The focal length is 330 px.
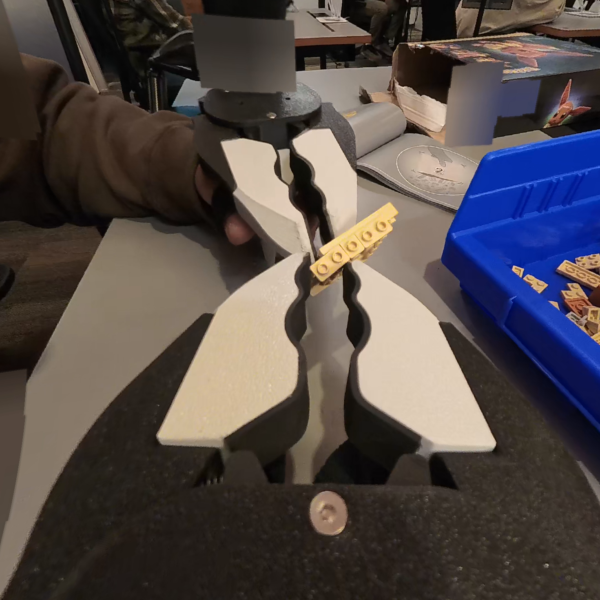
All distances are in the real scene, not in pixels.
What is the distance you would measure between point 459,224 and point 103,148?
324mm

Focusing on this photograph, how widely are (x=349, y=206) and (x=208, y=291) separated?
0.492 ft

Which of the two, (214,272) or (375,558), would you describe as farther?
(214,272)

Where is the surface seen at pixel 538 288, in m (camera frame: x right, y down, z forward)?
(0.180, -0.009, 0.232)

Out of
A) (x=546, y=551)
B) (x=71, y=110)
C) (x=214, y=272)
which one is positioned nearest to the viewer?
(x=546, y=551)

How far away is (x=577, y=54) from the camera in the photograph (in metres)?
0.455

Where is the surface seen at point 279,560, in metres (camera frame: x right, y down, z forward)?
(-0.003, 0.035, 0.047)

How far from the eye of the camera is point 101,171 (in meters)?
0.326

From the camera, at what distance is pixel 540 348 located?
16.7 cm

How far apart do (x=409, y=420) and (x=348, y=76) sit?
0.812m

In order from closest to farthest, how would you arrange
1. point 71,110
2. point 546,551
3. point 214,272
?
1. point 546,551
2. point 214,272
3. point 71,110

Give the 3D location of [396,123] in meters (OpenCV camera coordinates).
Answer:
(0.130, -0.236, 0.416)

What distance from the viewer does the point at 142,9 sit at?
1779mm

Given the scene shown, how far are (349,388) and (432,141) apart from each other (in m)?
0.433

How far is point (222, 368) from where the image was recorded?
8.1 centimetres

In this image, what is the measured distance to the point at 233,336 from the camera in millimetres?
90

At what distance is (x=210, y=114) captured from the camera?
191 millimetres

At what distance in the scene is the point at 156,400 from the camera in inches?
2.94

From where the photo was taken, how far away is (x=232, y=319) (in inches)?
3.77

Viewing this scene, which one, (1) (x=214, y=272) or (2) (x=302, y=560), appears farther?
(1) (x=214, y=272)

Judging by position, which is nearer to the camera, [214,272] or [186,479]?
[186,479]

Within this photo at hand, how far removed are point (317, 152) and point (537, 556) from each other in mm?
181

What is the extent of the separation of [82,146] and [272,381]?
1.180 ft
